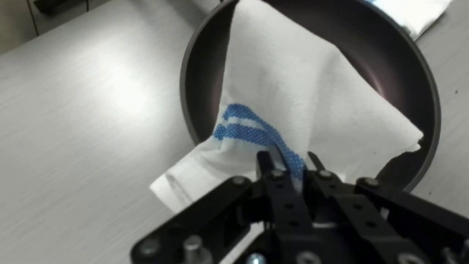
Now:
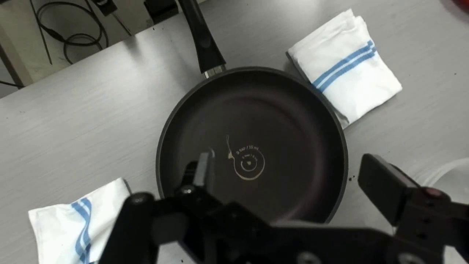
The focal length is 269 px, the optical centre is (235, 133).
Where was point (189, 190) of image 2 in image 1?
on the gripper
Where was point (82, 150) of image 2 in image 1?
[78, 118]
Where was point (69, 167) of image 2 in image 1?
[60, 141]
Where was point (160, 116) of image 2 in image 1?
[175, 66]
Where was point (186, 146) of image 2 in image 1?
[212, 91]
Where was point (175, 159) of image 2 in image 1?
[201, 102]
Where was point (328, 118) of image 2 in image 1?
[384, 27]
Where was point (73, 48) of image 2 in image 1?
hidden
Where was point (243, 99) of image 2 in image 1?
hidden
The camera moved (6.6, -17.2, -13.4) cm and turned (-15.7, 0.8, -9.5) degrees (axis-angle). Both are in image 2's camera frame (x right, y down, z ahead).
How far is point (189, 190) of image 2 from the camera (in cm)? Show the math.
Same point in image 1: it moves with the camera, so can't triangulate
Estimated depth ≈ 11.3 cm
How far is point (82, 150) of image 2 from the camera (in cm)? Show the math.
Same point in image 1: (78, 118)
Lens distortion: small
Without the rotation = (78, 118) rotated by (15.7, -0.8, 9.5) degrees = (73, 12)
Shift in y = 12 − 150 = -138 px
Pixels from centre = 12 − 133 = -121 px
Depth = (focal length × move down − pixels from centre × move ahead) ÷ shift = (269 × (-17.2) − (-121) × (-13.4)) ÷ (-138) = (-4626.8 − 1621.4) ÷ (-138) = -6248.2 ÷ (-138) = 45.3 cm
